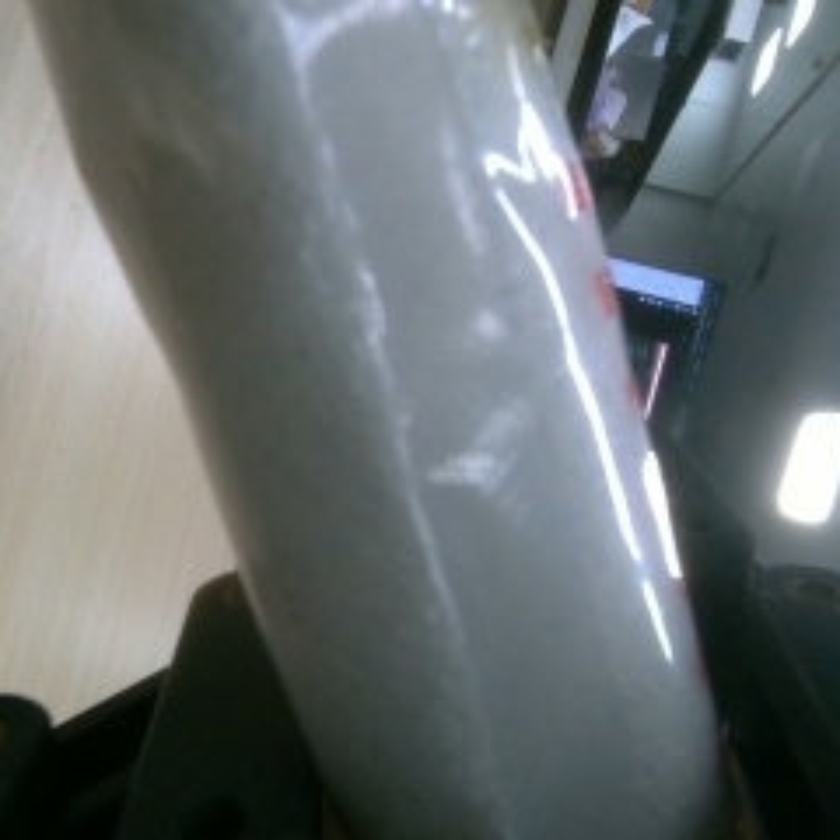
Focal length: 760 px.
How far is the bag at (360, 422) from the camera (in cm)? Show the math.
Physical size ≈ 3.5 cm
Endpoints: (210, 470), (621, 340)
Apparent size = sqrt((621 - 210)^2 + (470 - 340)^2) = 431 px
Distance from the camera = focal length * physical size / apparent size = 760 * 3.5 / 431 = 6.2 cm
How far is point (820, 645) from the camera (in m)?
0.066
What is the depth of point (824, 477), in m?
3.226
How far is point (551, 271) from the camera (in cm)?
5.9
